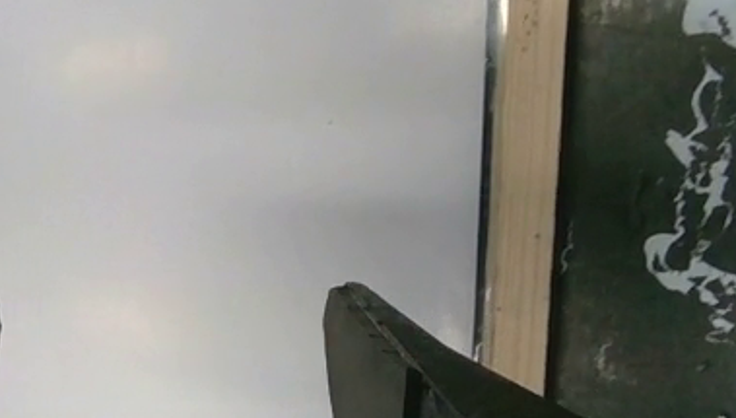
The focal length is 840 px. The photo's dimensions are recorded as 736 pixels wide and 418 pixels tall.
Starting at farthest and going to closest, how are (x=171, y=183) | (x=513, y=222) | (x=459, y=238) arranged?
1. (x=171, y=183)
2. (x=459, y=238)
3. (x=513, y=222)

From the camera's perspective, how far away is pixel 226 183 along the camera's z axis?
0.945 feet

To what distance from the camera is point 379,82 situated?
10.41 inches

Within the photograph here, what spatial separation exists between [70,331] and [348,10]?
0.166 metres

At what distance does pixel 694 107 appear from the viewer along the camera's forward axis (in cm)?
24.2

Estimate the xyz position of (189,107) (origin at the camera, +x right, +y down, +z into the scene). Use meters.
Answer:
(-0.062, -0.035, 0.287)

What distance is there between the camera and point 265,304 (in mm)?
291

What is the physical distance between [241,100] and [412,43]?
0.197 ft

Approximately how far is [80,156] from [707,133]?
0.670 ft

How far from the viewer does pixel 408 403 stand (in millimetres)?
97

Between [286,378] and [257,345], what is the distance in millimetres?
15

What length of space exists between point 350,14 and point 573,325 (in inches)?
4.48

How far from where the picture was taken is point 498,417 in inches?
3.47

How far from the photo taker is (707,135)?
24.2 centimetres

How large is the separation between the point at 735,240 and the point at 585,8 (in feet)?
0.240

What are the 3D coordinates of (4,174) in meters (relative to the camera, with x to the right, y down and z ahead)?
(-0.145, -0.014, 0.317)

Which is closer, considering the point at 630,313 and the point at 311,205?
the point at 630,313

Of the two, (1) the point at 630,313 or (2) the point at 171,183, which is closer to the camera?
(1) the point at 630,313

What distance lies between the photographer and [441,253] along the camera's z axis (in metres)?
0.268

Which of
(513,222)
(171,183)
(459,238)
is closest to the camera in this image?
(513,222)

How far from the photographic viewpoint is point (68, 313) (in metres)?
0.318

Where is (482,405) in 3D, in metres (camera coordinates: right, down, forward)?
(0.011, 0.020, 0.092)

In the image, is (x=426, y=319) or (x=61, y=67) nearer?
(x=426, y=319)
